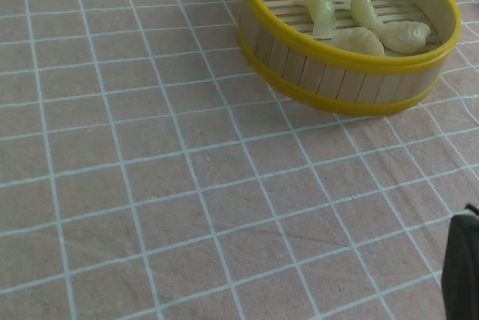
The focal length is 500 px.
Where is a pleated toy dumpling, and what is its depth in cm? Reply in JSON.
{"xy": [356, 39], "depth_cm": 48.7}
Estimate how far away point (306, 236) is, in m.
0.39
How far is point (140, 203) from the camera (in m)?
0.37
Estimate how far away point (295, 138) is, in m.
0.46
